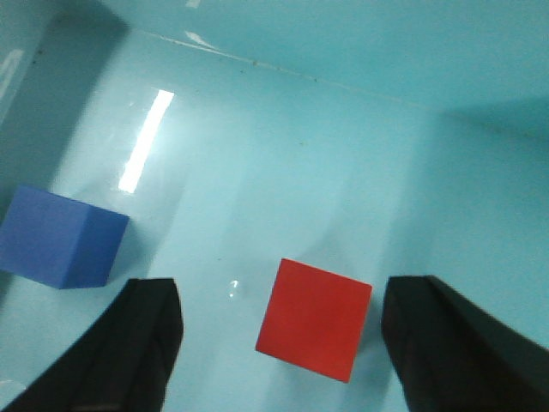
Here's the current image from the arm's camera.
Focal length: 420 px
The distance from the camera to point (x=477, y=86) is 17.6 centimetres.
The depth at point (x=373, y=33) is 16.6 centimetres.
Relative to the camera, point (x=3, y=254) sits at a depth of 17.0 centimetres.
